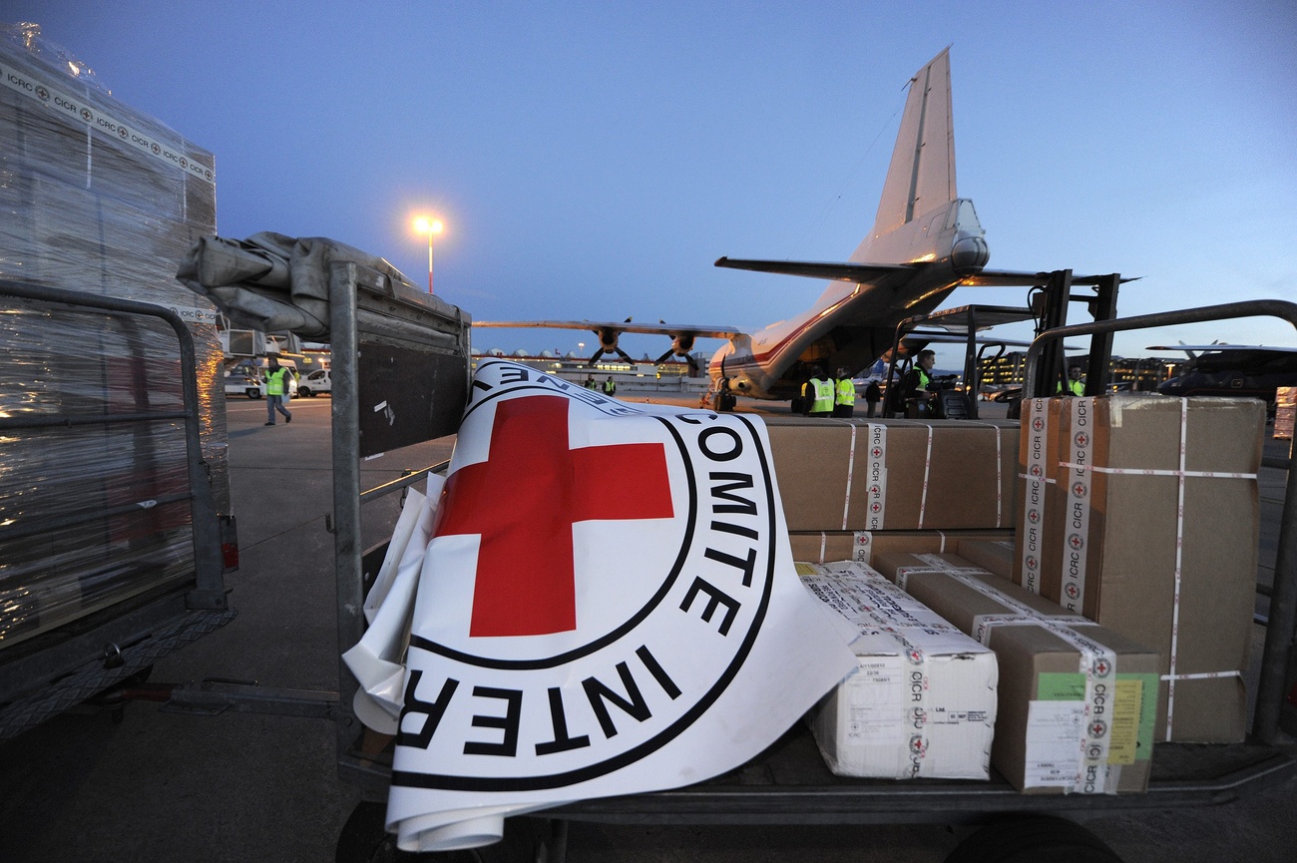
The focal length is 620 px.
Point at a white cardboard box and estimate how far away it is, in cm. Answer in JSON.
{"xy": [902, 685], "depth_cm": 135.4}
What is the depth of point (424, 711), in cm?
123.5
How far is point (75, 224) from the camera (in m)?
1.851
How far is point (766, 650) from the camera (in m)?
1.394
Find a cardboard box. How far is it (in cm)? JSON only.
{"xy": [1155, 536], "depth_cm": 151.8}
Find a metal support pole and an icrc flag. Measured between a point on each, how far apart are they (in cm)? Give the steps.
Metal support pole: pixel (345, 487), depth ≈ 134.1 cm
Icrc flag: pixel (598, 611), depth ≈ 139.1 cm
Gap across the image ≈ 61.6 cm
Depth gap = 139.1 − 134.1 = 5.0 cm
Straight-line distance = √(gap across the image² + depth gap²) = √(61.6² + 5.0²) = 61.8 cm
